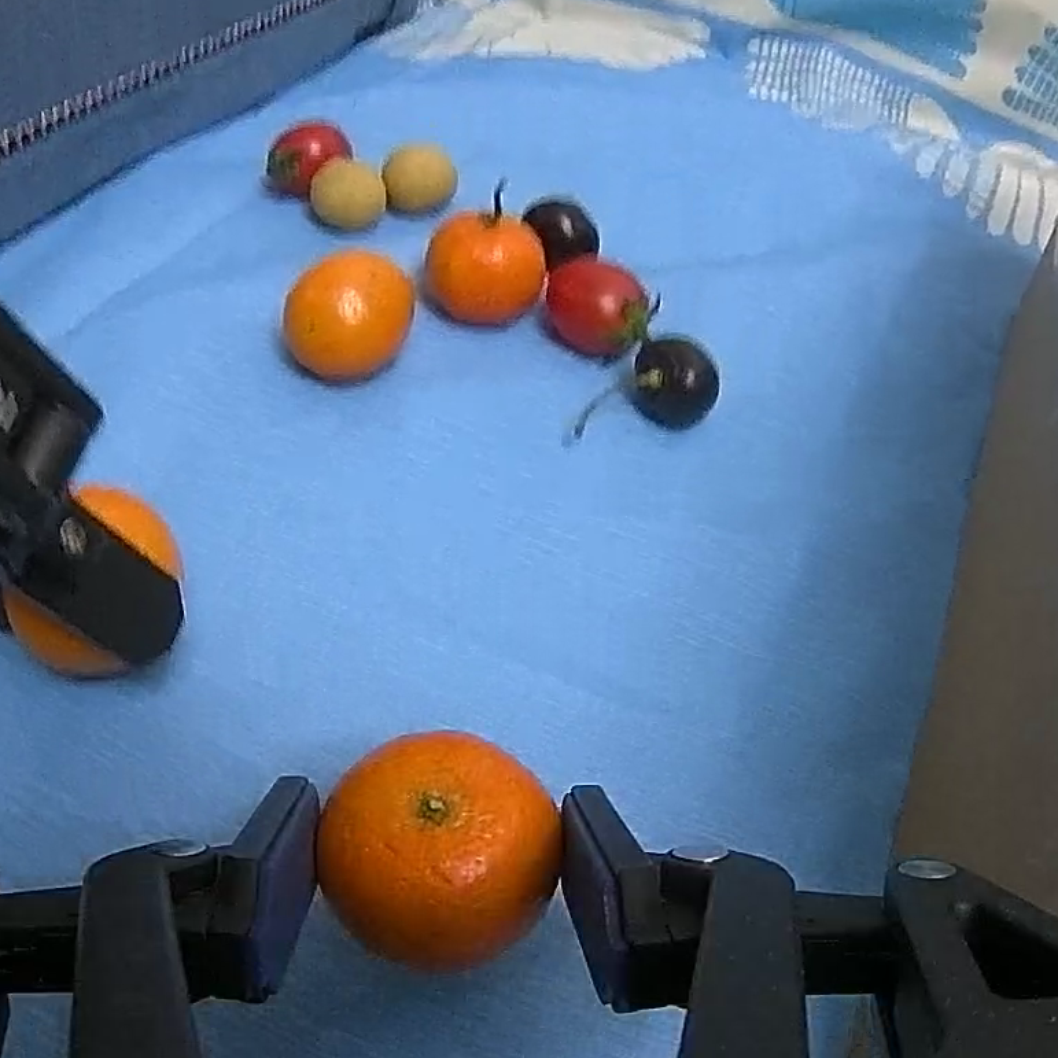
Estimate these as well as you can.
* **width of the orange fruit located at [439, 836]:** 3.3 cm
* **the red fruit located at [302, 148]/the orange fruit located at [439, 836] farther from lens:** The red fruit
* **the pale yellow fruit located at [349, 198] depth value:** 34.6 cm
